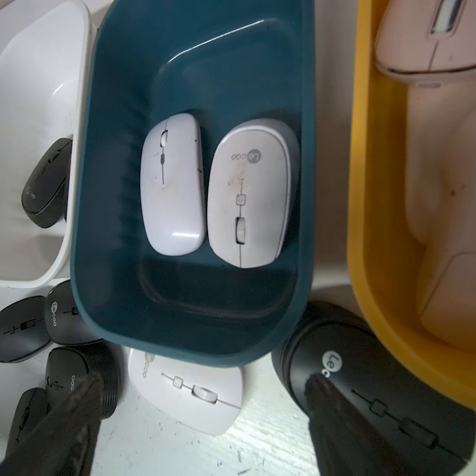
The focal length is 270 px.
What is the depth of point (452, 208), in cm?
11.1
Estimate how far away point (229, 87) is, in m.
0.221
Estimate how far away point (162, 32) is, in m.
0.229
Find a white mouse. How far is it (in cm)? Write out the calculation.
Position in the image: (180, 396)
Edges: (133, 385), (241, 404)
Size in pixels = sqrt((241 - 133)^2 + (404 - 385)^2) = 110 px
Actual size: about 8.1 cm
Depth = focal length * actual size / size in pixels = 270 * 8.1 / 110 = 19.9 cm
